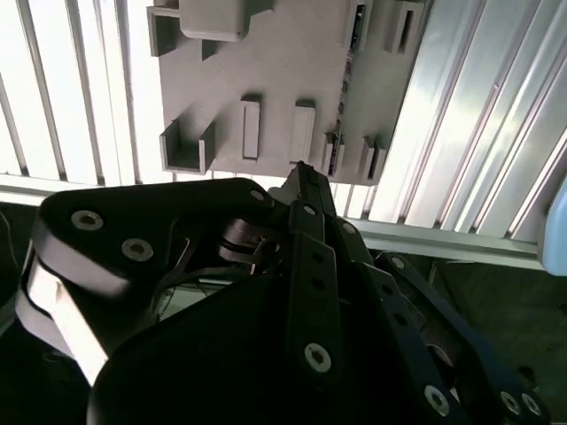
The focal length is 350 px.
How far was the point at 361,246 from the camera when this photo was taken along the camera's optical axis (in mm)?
120

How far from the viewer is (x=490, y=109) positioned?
12.02 inches

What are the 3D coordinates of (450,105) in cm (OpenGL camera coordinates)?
(14.8, 9.2, -30.6)

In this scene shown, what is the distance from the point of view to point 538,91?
295mm

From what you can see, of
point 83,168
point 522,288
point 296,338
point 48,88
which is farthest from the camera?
point 522,288

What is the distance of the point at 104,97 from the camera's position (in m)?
0.32

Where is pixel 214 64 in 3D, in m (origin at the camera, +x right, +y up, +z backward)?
(-0.056, 0.122, -0.290)

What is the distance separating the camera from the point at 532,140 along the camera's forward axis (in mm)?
317

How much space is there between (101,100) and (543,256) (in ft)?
1.49

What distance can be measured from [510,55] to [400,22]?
0.11 m

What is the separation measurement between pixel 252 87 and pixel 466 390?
269 millimetres

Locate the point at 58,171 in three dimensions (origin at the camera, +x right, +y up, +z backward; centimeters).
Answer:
(-23.2, 4.0, -35.9)

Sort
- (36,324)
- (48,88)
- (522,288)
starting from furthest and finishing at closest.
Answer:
(522,288) > (48,88) > (36,324)

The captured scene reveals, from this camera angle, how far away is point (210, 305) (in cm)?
7.3

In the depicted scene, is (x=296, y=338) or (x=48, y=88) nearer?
(x=296, y=338)

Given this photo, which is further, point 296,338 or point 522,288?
point 522,288

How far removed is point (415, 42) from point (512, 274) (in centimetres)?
135.5

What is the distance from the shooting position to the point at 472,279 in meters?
1.34

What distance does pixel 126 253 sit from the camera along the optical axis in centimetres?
7.2

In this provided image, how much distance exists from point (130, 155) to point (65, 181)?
85mm

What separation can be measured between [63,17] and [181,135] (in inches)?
5.09

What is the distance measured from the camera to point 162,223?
0.279 feet

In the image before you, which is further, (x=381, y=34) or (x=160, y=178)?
(x=160, y=178)
